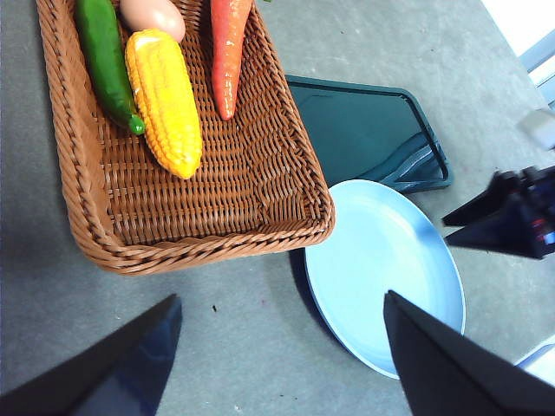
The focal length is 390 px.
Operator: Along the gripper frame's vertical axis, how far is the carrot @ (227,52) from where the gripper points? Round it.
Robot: Up: 8 centimetres
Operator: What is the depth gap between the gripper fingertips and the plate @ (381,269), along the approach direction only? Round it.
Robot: 26 centimetres
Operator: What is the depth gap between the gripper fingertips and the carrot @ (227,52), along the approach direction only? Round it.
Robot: 30 centimetres
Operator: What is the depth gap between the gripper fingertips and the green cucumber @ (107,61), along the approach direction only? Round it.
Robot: 23 centimetres
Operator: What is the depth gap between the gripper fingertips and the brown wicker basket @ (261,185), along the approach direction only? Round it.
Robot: 24 centimetres
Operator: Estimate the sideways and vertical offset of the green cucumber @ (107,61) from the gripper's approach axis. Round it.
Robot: Left: 14 centimetres and up: 7 centimetres
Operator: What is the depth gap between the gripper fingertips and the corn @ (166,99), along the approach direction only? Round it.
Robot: 21 centimetres
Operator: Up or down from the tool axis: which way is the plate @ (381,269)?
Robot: Down
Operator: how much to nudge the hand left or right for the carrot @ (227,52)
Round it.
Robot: Left: 5 centimetres
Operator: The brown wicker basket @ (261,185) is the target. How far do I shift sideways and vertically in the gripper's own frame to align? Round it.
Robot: Left: 2 centimetres and down: 4 centimetres
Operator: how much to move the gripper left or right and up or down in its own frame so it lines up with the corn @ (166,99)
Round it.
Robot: Left: 9 centimetres and up: 4 centimetres
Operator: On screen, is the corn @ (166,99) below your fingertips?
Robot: No
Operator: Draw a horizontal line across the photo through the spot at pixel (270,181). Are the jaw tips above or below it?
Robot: Below
